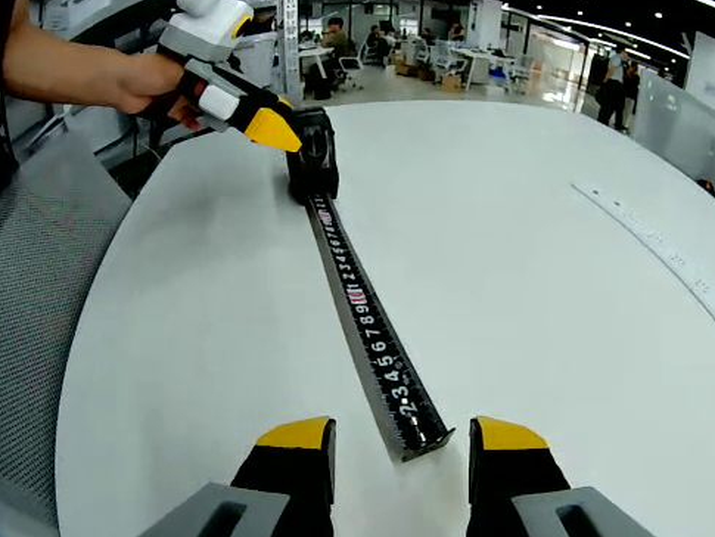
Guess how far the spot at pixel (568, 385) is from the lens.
14.3 centimeters
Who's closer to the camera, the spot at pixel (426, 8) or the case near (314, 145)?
The case near (314, 145)
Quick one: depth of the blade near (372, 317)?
17.8 centimeters
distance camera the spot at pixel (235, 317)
19.6 centimeters
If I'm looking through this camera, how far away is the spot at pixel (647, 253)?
22.5 centimeters
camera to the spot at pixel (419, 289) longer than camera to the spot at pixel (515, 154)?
No
